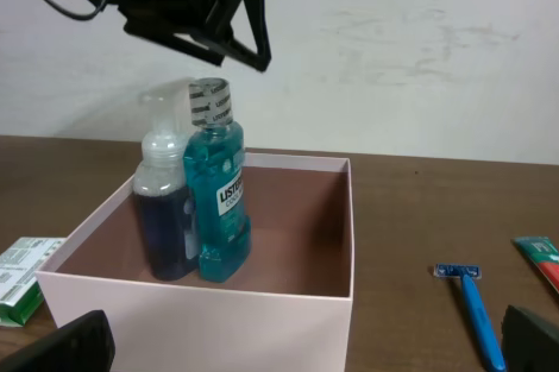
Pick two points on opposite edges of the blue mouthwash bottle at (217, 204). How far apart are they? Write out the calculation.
Actual size ≈ 17.9 cm
Edges: (208, 78), (224, 281)
Apparent size = sqrt((224 - 208)^2 + (281 - 78)^2) = 204 px
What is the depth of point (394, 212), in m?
0.47
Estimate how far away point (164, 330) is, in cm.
23.9
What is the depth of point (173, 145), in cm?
31.1
